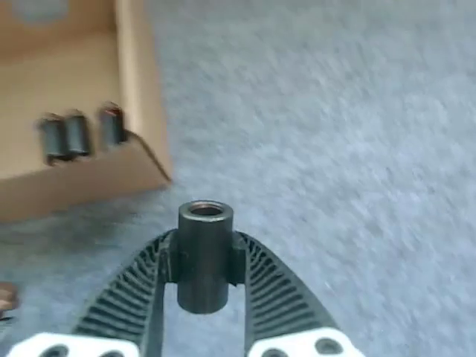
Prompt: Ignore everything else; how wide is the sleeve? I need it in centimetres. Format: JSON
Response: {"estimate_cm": 1.8}

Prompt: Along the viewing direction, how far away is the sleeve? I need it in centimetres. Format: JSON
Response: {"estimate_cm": 11.6}

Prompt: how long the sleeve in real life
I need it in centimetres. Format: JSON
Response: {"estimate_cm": 4.0}

